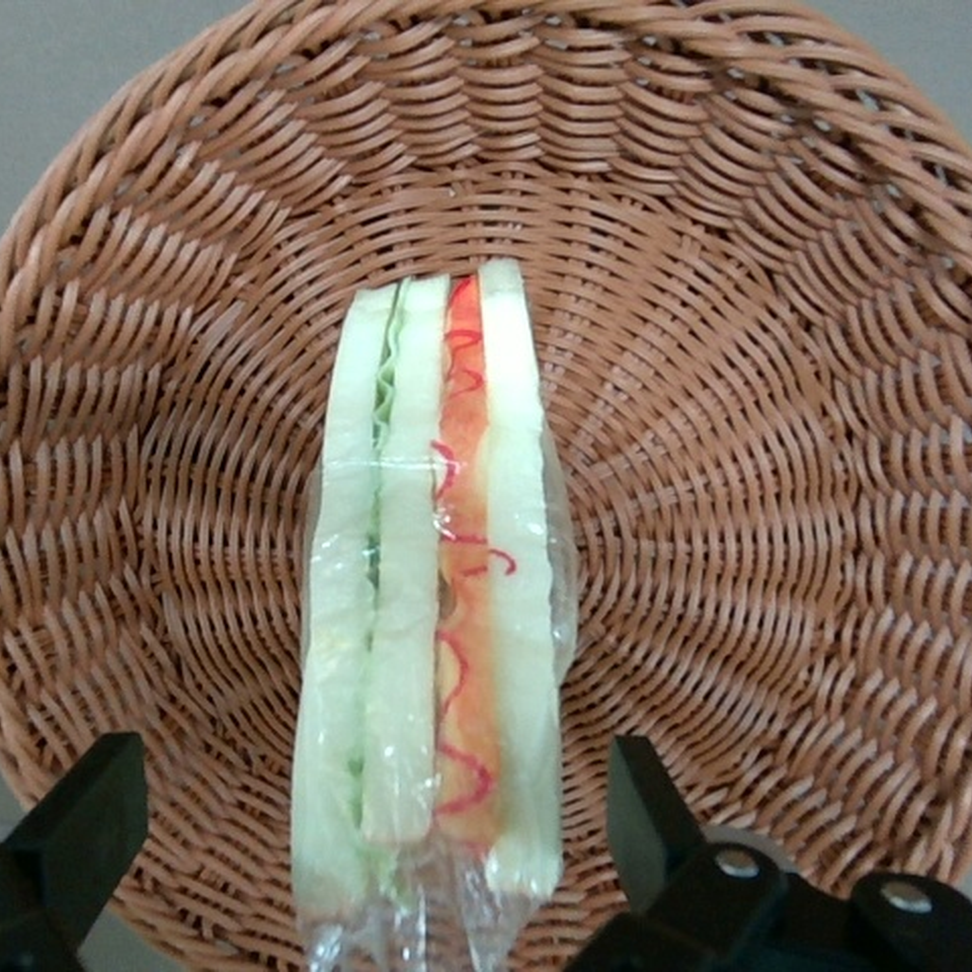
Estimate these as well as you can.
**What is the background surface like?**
Plain and grey

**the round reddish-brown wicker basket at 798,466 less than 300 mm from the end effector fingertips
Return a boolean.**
true

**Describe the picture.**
A sandwich in clear plastic wrap lies in a round brown woven basket, with black gripper fingers at the bottom edge.

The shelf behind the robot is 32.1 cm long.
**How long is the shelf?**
The shelf is 32.1 cm long.

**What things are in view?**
Wrapped sandwich, wicker basket, black gripper fingers

